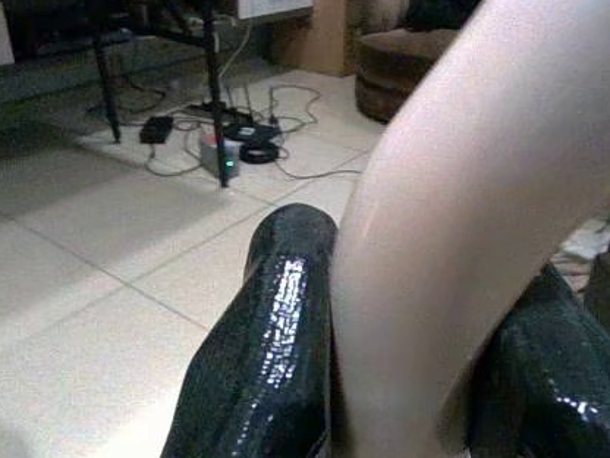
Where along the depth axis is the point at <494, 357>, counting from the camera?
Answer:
In this image, the depth of the point at <494, 357> is roughly 2.5 in.
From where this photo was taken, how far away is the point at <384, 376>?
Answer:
Looking through the camera, the point at <384, 376> is about 2.7 in away.
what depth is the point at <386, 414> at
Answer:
The point at <386, 414> has a depth from the camera of 2.8 in.
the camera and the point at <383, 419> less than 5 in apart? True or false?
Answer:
true
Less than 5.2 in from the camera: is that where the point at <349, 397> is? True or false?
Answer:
true
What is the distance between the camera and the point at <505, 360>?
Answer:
Looking through the camera, the point at <505, 360> is about 2.4 in away.
